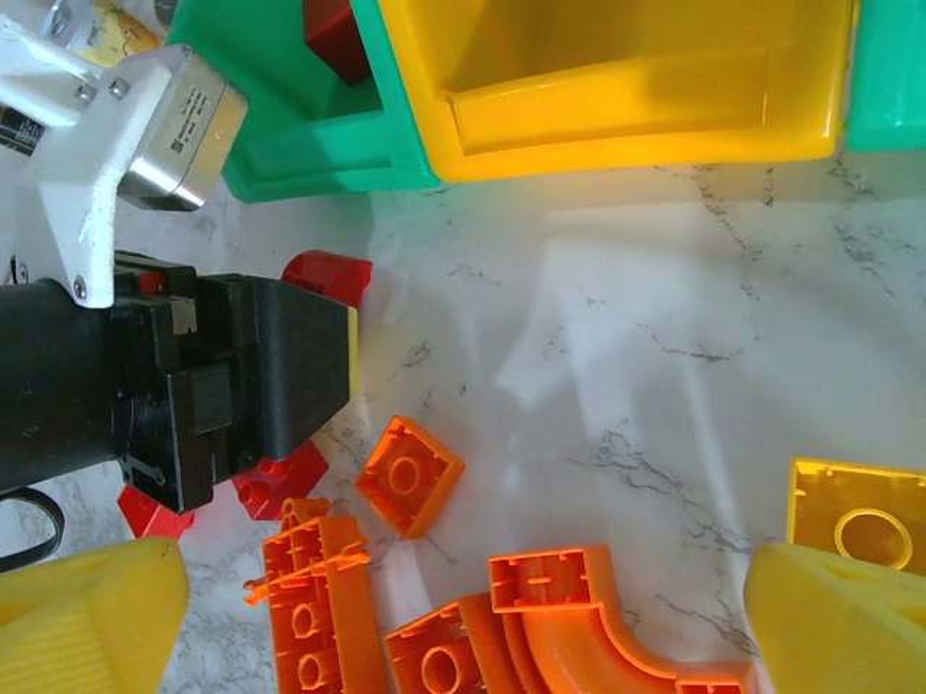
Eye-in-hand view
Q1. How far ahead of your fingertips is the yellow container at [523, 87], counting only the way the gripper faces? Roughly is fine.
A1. 0.11 m

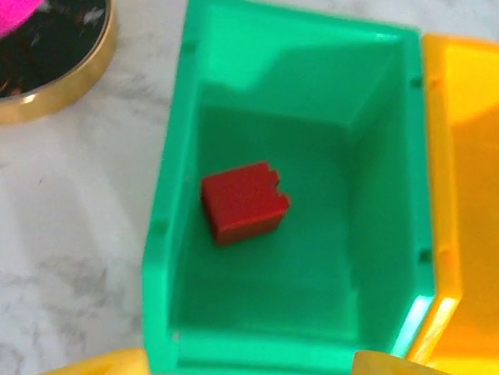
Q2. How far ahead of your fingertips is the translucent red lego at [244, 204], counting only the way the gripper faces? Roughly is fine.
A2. 0.13 m

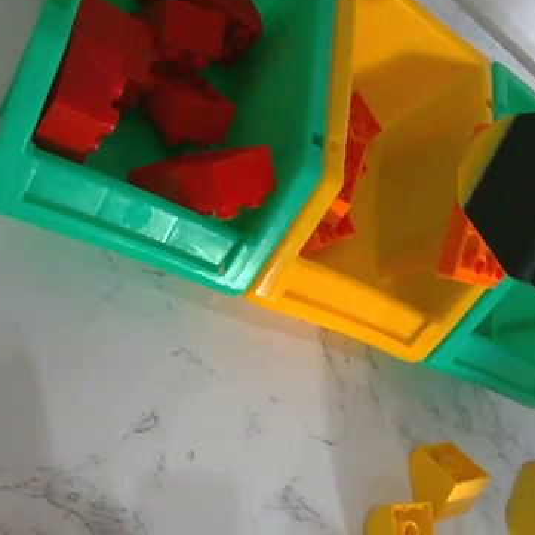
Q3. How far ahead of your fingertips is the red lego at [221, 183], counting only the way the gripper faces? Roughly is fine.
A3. 0.15 m

